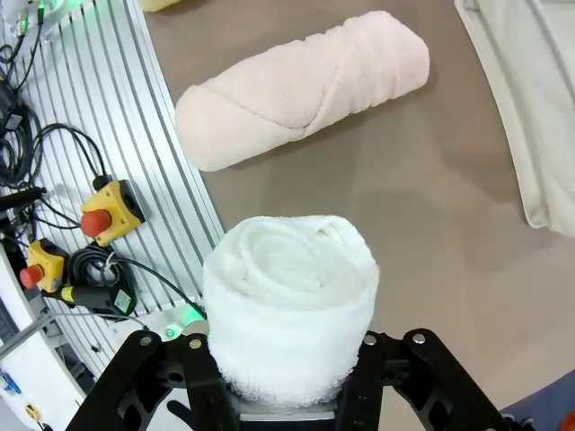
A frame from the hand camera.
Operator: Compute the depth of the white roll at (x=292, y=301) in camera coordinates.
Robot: 8.4 cm
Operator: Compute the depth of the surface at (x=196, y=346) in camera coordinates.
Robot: 10.2 cm
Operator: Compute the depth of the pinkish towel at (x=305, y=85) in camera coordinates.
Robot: 23.5 cm
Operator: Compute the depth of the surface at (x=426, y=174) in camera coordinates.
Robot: 30.3 cm
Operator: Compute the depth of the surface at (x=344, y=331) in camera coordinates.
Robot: 8.8 cm
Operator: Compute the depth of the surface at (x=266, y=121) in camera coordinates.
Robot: 24.5 cm
